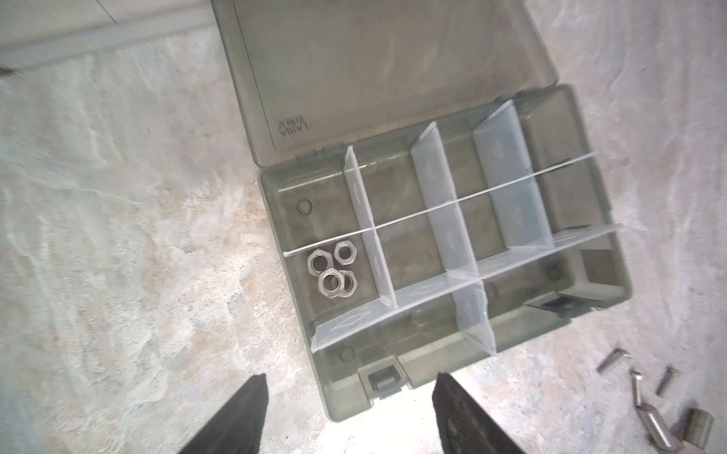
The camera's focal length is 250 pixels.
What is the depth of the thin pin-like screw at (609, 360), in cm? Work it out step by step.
Physical size ≈ 3.8 cm
Opposite edges: (596, 369), (626, 351)
Size in the image = sqrt((626 - 596)^2 + (369 - 351)^2) = 35 px
Depth = focal length * physical size / size in the image = 250 * 3.8 / 35 = 27.1 cm
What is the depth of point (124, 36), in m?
0.234
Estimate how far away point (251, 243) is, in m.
0.242
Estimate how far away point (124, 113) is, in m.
0.231
